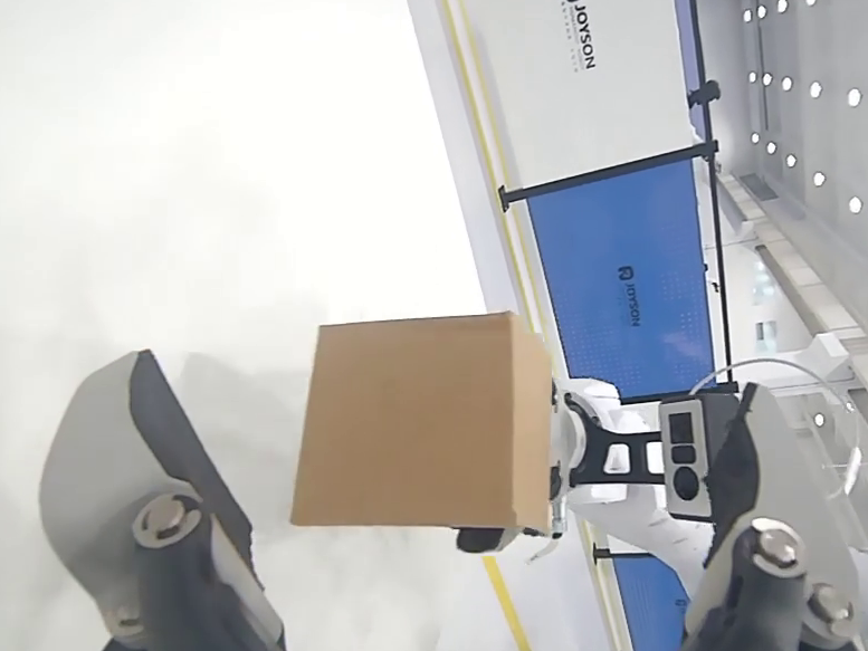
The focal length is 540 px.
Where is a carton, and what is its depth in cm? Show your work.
Pixel: (419, 422)
Edge pixels: (421, 525), (435, 317)
Apparent span = √((435 - 421)² + (525 - 317)²) = 208 px
Real span ≈ 7.8 cm
Depth = focal length · real span / apparent span = 540 · 7.8 / 208 = 20.2 cm
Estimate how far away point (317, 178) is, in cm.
37.5
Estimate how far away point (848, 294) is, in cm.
570.9
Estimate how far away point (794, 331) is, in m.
5.895
